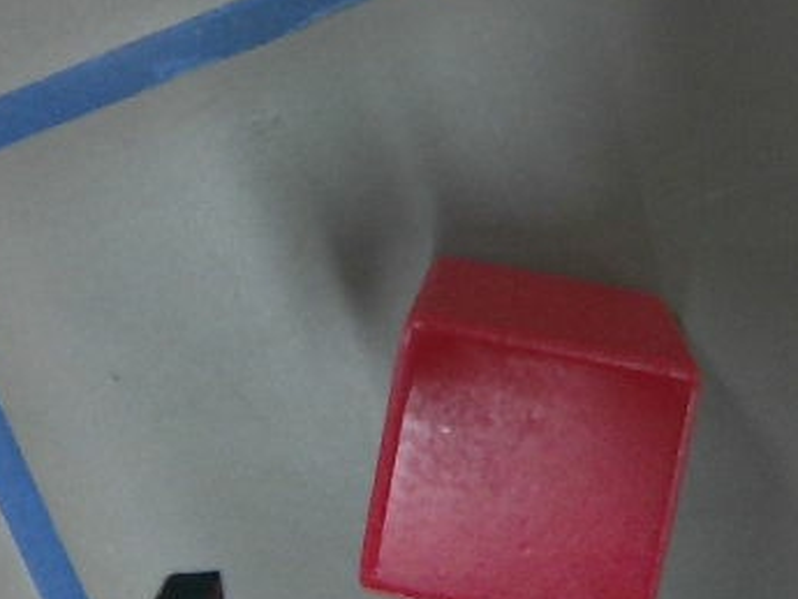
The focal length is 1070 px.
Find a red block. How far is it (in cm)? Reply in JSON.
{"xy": [544, 392], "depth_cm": 16.9}
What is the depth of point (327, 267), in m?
0.219
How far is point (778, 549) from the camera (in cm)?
22.4
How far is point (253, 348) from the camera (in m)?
0.223
